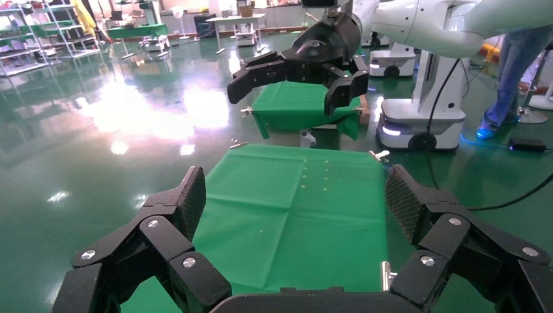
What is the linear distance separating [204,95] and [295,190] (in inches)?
128.75

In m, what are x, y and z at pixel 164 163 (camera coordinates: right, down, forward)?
(-0.975, 0.034, 2.454)

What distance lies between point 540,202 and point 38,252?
3135 mm

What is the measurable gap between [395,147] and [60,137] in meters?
3.296

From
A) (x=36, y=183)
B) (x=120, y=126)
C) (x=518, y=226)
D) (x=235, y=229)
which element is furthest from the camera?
(x=120, y=126)

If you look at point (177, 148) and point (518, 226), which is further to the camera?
point (177, 148)

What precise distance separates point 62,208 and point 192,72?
3.340 meters

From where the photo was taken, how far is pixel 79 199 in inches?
81.45

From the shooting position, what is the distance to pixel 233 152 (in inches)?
44.69

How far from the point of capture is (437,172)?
7.078ft

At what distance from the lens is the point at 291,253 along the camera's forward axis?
712mm

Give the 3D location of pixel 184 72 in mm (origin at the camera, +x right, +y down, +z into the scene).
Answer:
(-1560, -1477, 4782)

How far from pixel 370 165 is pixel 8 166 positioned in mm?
3013

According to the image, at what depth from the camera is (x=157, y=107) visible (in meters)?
3.545

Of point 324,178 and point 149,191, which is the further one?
point 149,191

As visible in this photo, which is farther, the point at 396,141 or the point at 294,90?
the point at 396,141

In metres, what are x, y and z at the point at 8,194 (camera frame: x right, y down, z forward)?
(-2.013, 0.260, 2.111)

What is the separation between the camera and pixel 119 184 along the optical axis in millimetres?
2218

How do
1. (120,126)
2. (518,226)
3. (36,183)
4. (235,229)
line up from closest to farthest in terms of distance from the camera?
(235,229), (518,226), (36,183), (120,126)

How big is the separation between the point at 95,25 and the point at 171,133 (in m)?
4.802

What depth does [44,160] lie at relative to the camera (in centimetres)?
251.1

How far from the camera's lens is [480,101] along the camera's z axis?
11.147 feet

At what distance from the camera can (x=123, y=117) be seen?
3274 mm
